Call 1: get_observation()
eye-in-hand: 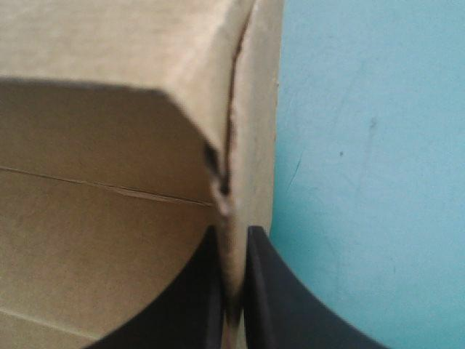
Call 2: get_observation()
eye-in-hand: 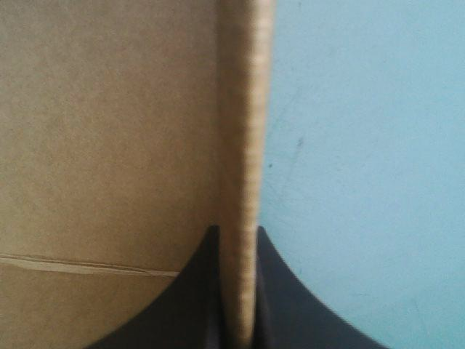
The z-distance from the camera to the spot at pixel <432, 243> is 343 mm.
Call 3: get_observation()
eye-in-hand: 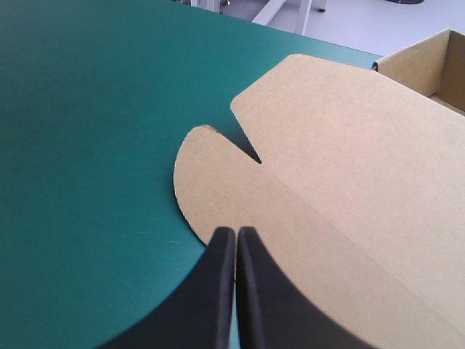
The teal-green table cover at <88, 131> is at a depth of 451 mm.
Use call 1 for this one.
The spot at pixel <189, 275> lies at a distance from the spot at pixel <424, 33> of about 310 mm.
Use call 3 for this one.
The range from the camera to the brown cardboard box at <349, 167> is 357 mm.
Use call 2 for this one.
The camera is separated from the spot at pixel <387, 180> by 351 mm.
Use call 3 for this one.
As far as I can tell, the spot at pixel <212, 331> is 64 mm from the camera.
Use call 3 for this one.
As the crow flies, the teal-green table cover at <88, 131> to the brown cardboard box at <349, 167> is 314 mm.
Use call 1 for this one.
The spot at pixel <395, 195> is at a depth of 296 mm.
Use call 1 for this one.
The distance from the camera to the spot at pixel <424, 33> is 307 mm.
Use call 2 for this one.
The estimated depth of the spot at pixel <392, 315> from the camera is 336 mm.
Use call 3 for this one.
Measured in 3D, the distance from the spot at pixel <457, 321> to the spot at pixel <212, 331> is 285 mm.
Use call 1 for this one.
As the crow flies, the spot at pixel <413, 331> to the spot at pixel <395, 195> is 106 mm.
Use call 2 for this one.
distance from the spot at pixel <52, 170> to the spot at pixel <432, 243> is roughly 333 mm
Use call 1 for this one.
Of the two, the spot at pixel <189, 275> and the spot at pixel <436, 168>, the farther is the spot at pixel <436, 168>.
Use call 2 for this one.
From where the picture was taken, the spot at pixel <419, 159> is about 352 mm away.
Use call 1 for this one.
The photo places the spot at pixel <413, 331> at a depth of 284 mm.
